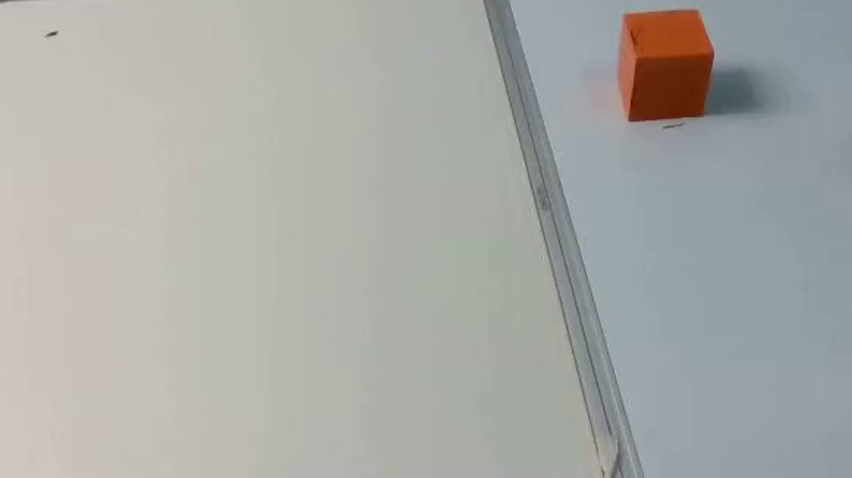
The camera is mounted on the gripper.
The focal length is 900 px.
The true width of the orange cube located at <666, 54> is 0.059 m.
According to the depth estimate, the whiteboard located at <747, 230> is 0.537 m from the camera.
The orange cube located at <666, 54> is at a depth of 0.561 m.
